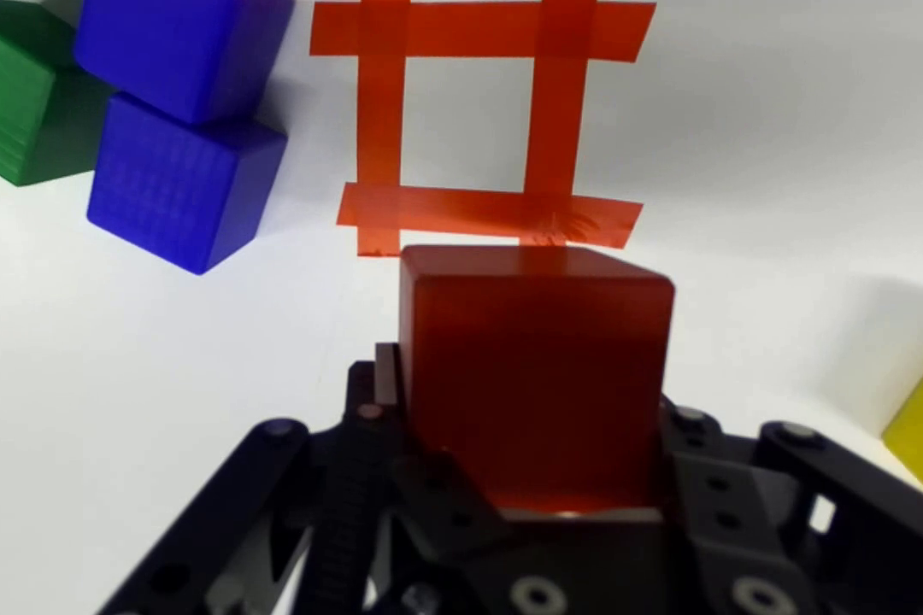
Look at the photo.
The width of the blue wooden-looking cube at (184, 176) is 6 cm.
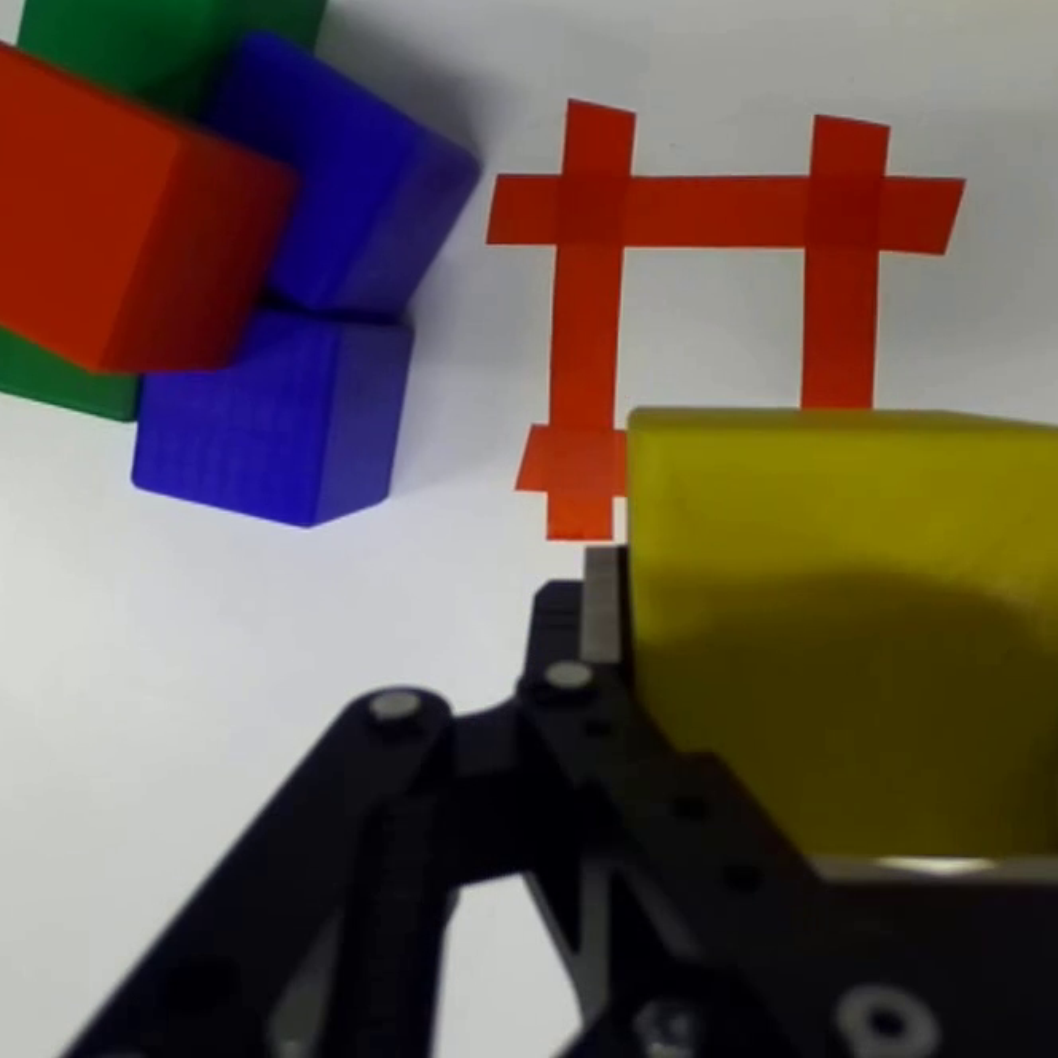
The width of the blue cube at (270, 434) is 6 cm.
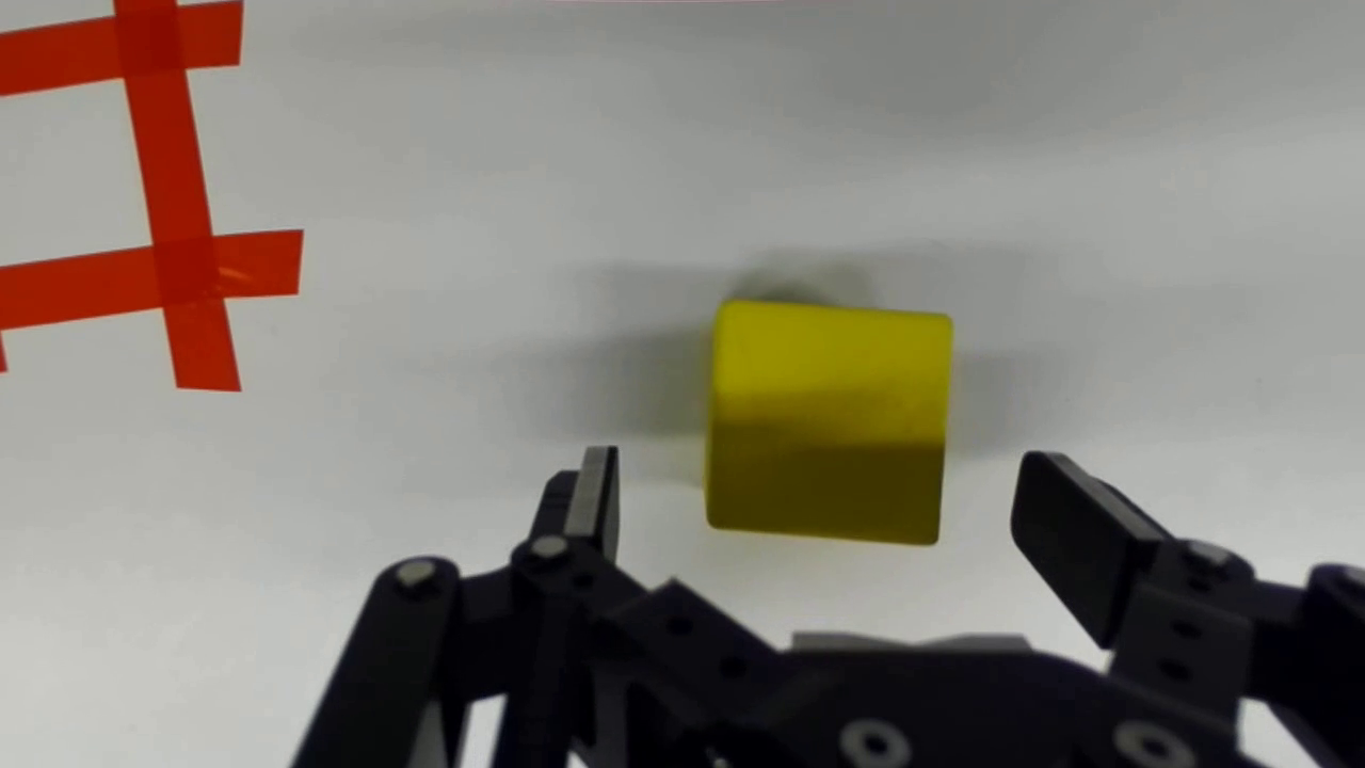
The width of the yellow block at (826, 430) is 5 cm.
